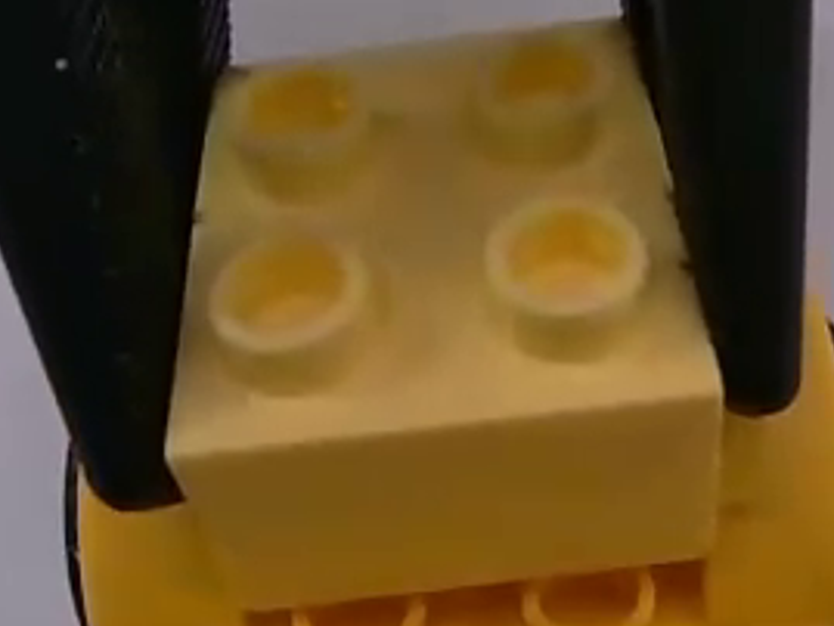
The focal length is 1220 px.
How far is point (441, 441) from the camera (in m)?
0.07
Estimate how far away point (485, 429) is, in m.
0.07
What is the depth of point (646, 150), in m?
0.08
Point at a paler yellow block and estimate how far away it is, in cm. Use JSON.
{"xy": [444, 385], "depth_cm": 7.1}
